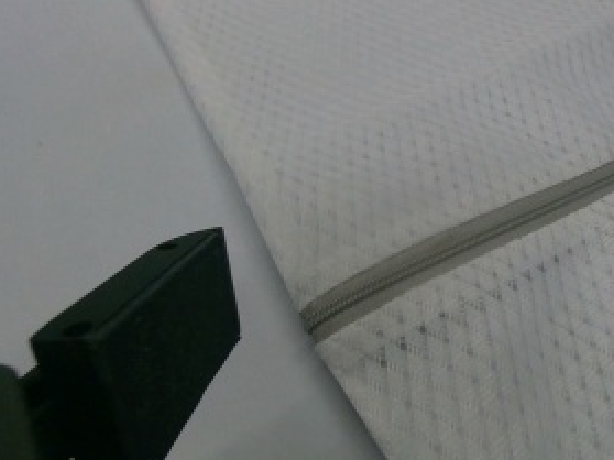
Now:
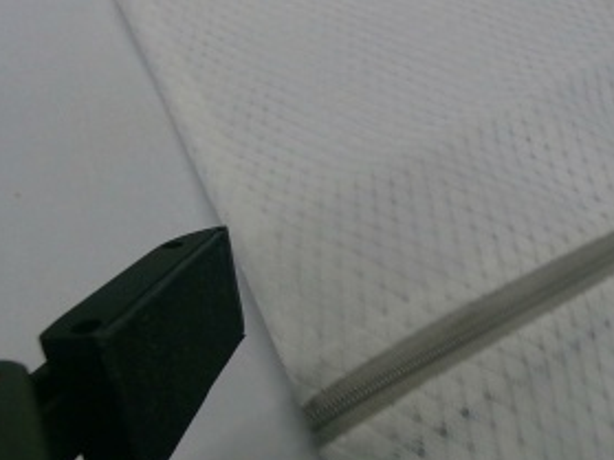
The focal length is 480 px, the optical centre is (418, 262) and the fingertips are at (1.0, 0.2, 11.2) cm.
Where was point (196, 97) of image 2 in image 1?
[203, 62]
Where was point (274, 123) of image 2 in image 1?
[275, 85]
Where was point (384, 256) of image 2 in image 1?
[373, 191]
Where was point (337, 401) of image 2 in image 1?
[330, 304]
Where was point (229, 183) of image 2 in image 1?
[235, 133]
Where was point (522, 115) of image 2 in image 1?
[500, 80]
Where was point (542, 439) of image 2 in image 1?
[508, 337]
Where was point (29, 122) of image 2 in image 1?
[49, 82]
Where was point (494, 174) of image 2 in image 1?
[472, 128]
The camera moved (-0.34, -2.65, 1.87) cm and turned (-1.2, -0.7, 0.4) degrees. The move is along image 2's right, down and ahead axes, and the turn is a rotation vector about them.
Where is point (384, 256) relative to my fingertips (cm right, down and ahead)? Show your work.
Match in image 1: (373, 191)
Lens distortion: small
With the camera's turn undone = (373, 191) rotated by (1.2, 0.7, -0.4) degrees = (378, 181)
Parallax in y = 181 - 256 = -75 px
Pixels from centre = 181 - 262 = -81 px
Depth = (focal length * move down - pixels from centre * move ahead) / parallax = (480 * (-2.65) - (-81) * 1.87) / (-75) = (-1272 - (-151.47)) / (-75) = -1120.53 / (-75) = 14.9 cm
Right of the camera = (x - centre x) * depth / focal length = (384 - 418) * 14.9 / 480 = -1.1 cm
Down from the camera = (y - centre y) * depth / focal length = (256 - 262) * 14.9 / 480 = -0.2 cm
From the fingertips = (right, down, depth) - fingertips = (-1.1, -0.2, 14.9) - (1.0, 0.2, 11.2) = (-2.1, -0.4, 3.7) cm
Is that point where the fingertips would close? no
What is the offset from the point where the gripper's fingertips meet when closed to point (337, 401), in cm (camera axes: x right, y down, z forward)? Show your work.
Match in image 1: (330, 304)
Lens distortion: small
With the camera's turn undone = (330, 304) rotated by (1.2, 0.7, -0.4) degrees = (336, 294)
Parallax in y = 294 - 401 = -107 px
Pixels from centre = 294 - 262 = 32 px
Depth = (focal length * move down - pixels from centre * move ahead) / parallax = (480 * (-2.65) - 32 * 1.87) / (-107) = (-1272 - 59.84) / (-107) = -1331.84 / (-107) = 12.4 cm
Right of the camera = (x - centre x) * depth / focal length = (337 - 418) * 12.4 / 480 = -2.1 cm
Down from the camera = (y - centre y) * depth / focal length = (401 - 262) * 12.4 / 480 = 3.6 cm
From the fingertips = (right, down, depth) - fingertips = (-2.1, 3.6, 12.4) - (1.0, 0.2, 11.2) = (-3.1, 3.4, 1.2) cm
Is that point where the fingertips would close? no
